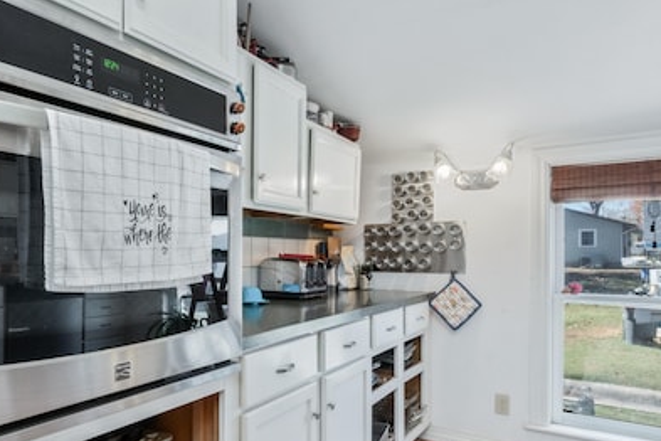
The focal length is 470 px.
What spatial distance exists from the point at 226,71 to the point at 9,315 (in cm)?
79

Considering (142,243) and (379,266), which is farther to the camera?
(379,266)

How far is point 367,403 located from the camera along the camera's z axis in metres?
2.07

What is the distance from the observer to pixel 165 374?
0.97 metres

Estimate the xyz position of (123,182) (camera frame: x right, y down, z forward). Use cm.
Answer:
(-39, -7, 84)

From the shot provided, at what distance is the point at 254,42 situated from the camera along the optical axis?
77.6 inches

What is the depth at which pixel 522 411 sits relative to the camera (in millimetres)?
2743

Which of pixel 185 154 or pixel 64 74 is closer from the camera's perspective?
pixel 64 74

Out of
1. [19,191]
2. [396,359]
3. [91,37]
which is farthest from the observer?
[396,359]

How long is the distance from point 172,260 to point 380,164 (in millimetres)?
2349

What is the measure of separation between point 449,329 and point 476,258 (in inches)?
18.1

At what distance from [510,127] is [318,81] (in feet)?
3.54

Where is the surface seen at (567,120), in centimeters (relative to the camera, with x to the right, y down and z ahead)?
(116, -49, 256)

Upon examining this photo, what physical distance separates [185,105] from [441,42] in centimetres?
130

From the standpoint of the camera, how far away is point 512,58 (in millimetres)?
2110

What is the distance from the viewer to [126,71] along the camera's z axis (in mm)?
932

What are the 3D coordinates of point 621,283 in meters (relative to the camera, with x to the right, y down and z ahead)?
(1.55, 0.36, 2.75)

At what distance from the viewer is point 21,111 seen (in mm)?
708

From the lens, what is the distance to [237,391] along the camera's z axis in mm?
1258

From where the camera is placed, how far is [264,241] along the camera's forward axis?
2.55 metres

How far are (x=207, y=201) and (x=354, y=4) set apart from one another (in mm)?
1102

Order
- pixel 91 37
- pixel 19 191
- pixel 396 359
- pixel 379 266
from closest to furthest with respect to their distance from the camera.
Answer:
pixel 19 191, pixel 91 37, pixel 396 359, pixel 379 266

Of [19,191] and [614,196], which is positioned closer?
[19,191]
